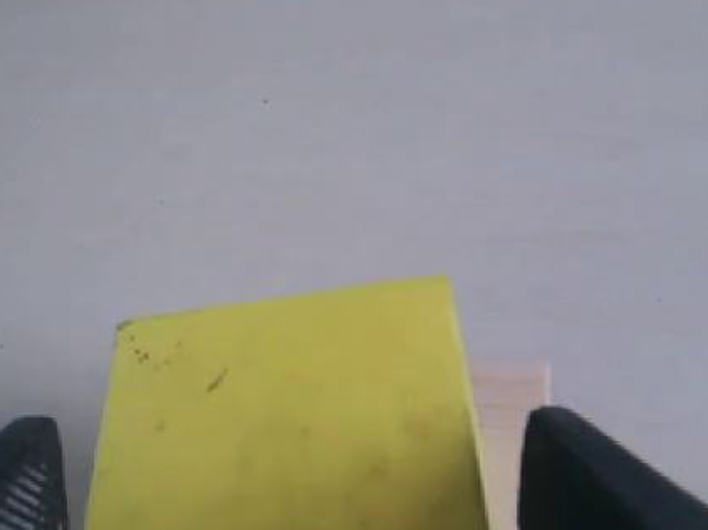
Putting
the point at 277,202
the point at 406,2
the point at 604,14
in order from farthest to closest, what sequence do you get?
the point at 406,2, the point at 604,14, the point at 277,202

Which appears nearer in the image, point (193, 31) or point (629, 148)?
point (629, 148)

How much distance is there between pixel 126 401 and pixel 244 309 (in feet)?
0.080

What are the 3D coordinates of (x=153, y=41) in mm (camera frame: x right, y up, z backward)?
(-107, 120, -434)

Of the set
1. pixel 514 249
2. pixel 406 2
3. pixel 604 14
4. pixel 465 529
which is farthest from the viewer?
pixel 406 2

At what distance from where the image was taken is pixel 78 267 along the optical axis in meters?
0.349

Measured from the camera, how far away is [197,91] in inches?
15.80

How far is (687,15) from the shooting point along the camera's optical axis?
1.197 ft

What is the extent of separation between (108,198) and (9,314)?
68mm

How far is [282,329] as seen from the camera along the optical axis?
0.135 meters

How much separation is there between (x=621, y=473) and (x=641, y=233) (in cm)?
22.1

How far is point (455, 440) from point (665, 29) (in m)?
0.299

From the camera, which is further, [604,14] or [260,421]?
[604,14]

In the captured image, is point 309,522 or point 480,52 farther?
point 480,52

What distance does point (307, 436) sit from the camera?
0.121m

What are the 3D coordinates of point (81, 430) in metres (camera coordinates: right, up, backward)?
(-0.101, -0.061, -0.302)

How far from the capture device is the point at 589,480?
98mm

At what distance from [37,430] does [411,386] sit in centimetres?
5.3

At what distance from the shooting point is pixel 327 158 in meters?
0.358

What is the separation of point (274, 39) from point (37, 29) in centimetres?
15.2

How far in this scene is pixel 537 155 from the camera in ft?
1.103

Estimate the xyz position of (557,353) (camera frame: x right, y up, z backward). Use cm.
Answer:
(6.7, -2.9, -28.4)

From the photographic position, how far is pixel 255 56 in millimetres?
409
